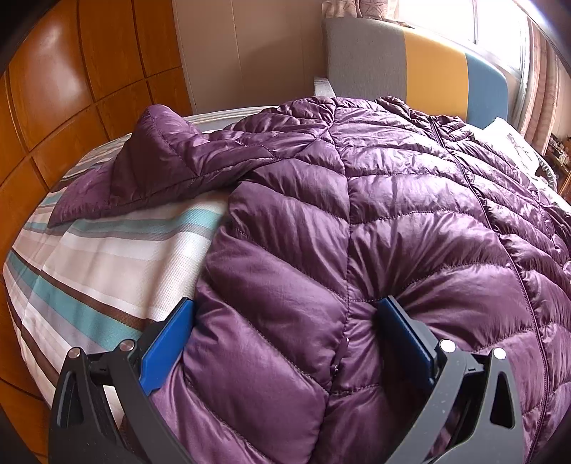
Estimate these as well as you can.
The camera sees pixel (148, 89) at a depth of 0.86 m.
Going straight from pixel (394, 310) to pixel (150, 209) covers 0.23 m.
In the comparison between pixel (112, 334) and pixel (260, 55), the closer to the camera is pixel (112, 334).
